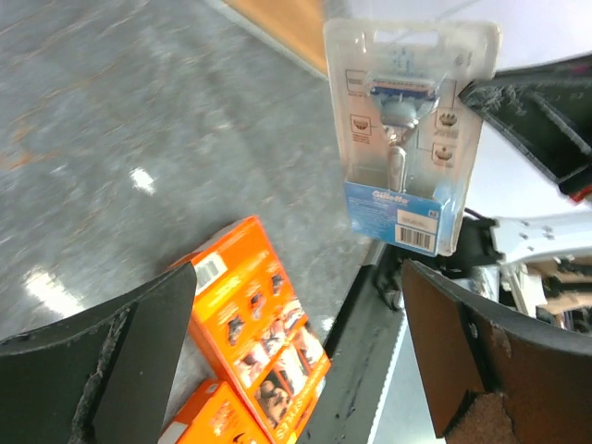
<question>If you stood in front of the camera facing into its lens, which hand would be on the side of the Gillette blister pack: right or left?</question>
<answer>Left</answer>
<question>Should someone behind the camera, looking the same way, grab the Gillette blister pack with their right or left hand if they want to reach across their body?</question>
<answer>Left</answer>
